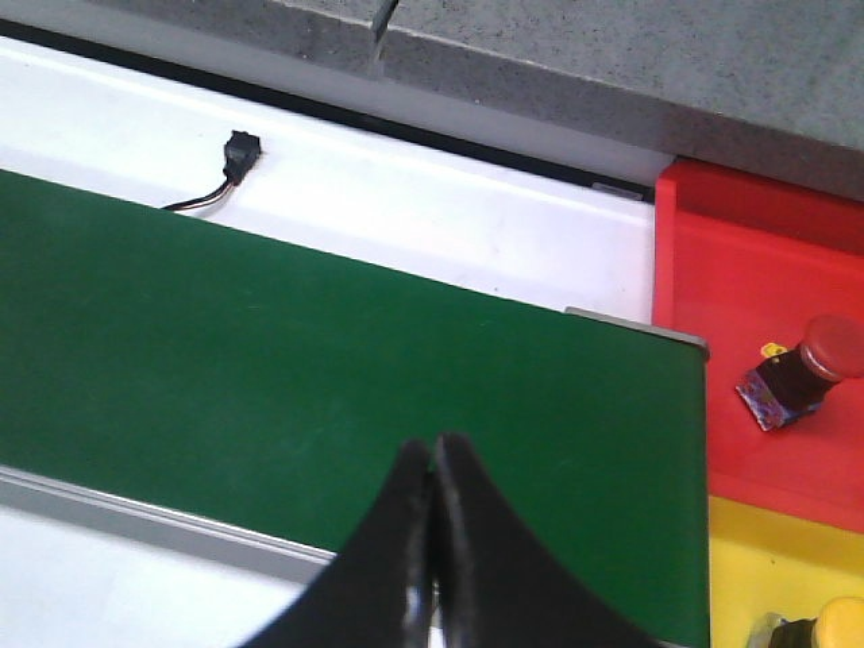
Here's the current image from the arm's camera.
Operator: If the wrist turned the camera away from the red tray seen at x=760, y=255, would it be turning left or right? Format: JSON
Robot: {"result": "left"}
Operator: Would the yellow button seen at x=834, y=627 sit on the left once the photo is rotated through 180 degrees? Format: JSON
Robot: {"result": "yes"}
